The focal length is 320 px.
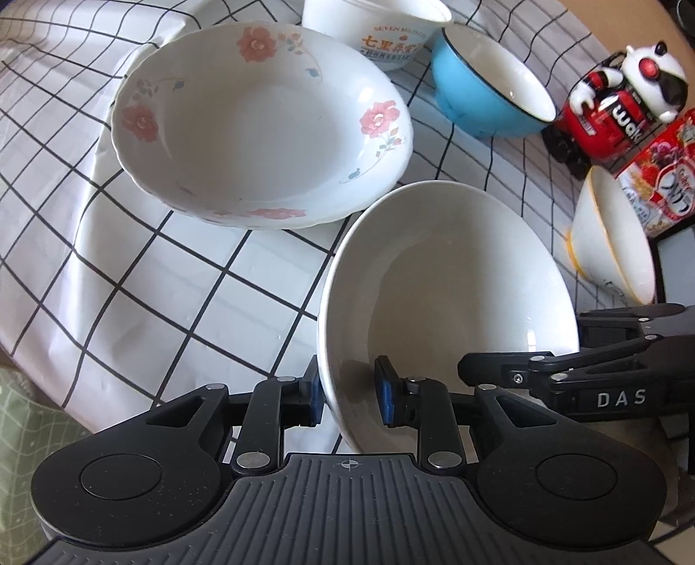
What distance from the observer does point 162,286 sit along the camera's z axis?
154 mm

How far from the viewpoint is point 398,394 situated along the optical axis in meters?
0.105

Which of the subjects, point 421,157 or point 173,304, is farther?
point 421,157

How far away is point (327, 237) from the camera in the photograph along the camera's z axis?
0.196 m

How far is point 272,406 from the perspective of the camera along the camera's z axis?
8.2 centimetres

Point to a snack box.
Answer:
[660, 183]

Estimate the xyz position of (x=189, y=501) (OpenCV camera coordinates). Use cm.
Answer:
(-2.9, 3.9, 4.4)

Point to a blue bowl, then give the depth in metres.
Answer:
[491,91], 0.207 metres

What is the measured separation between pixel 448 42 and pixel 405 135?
119mm

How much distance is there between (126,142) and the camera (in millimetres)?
131

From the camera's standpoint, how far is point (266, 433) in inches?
2.72

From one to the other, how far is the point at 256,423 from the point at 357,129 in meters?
0.208

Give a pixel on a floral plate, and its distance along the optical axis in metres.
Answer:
(260, 126), 0.198 metres

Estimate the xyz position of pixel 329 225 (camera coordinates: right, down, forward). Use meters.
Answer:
(-0.012, -0.038, 0.198)

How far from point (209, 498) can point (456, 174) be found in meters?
0.275

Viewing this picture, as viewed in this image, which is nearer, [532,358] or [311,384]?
[311,384]

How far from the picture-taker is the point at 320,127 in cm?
21.5

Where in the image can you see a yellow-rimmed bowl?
[613,243]

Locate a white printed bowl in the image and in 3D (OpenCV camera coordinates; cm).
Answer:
(382,31), at (2.8, -21.1, 20.5)

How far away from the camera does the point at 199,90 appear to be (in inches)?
7.25

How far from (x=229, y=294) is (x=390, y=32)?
0.240m

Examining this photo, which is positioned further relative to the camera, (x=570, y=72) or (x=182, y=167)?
(x=570, y=72)

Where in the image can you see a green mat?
(26, 417)
